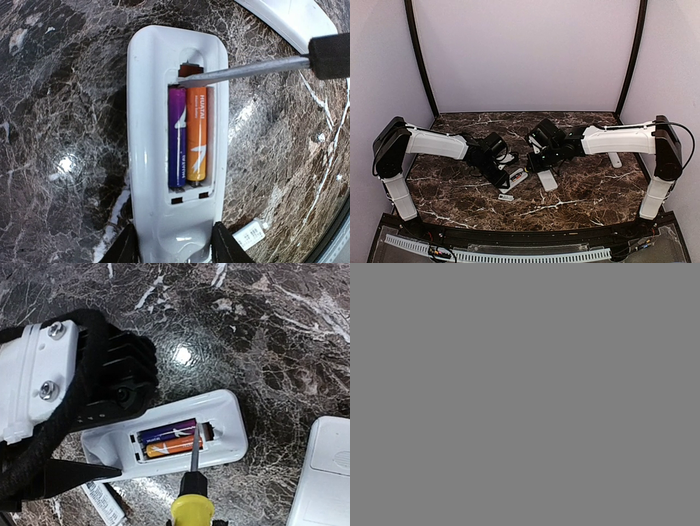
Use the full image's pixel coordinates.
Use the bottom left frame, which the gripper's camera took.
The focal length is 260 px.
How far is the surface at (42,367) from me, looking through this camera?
9 centimeters.
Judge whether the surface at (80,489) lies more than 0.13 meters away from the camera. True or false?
True.
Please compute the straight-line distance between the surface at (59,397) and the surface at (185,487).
7 centimeters.
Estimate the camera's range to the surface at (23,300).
30 centimeters.
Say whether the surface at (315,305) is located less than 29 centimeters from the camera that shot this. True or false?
True.
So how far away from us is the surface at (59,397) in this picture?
8 centimeters.
